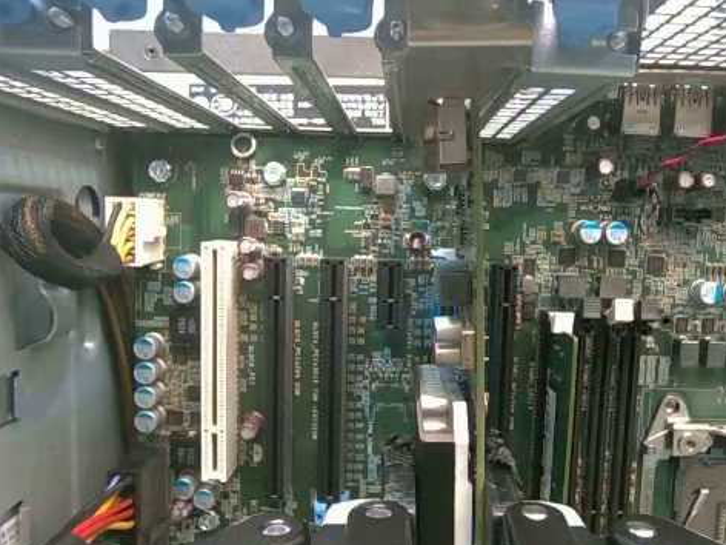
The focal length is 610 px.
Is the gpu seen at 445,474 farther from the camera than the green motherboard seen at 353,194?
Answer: No
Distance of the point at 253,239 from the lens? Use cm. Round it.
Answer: I'd estimate 22 cm.
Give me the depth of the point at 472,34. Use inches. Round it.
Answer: 4 in from the camera.
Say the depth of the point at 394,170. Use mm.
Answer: About 221 mm.
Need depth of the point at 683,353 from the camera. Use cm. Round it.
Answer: About 21 cm.
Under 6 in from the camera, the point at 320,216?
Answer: No
